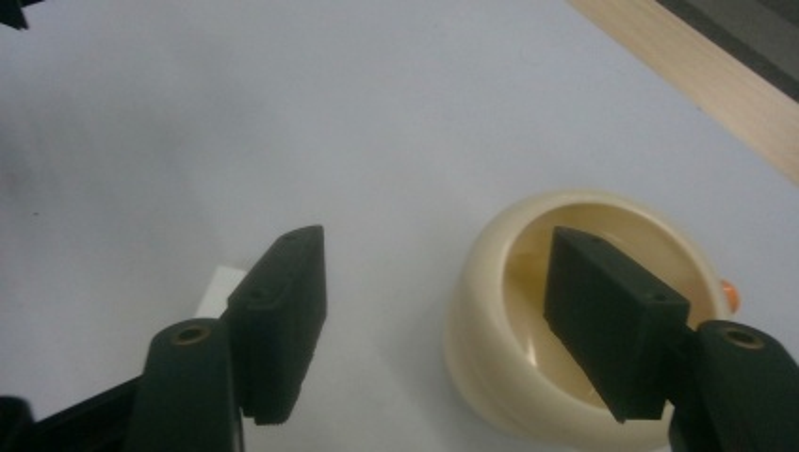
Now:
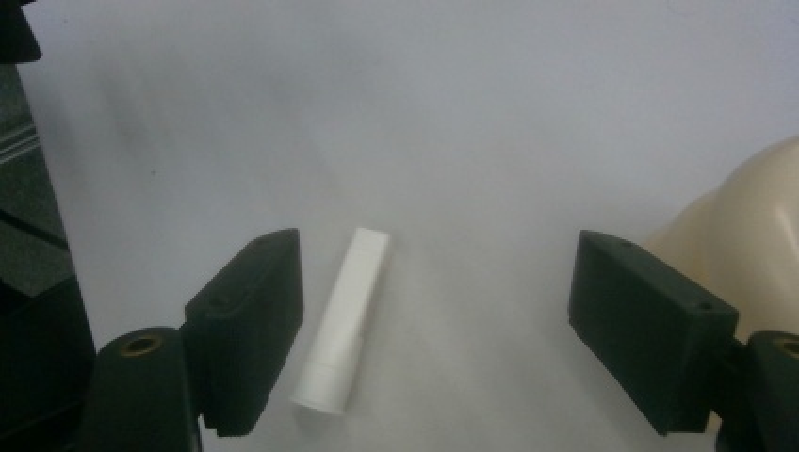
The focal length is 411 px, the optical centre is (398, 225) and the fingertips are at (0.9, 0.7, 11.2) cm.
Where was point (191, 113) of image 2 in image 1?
[78, 156]
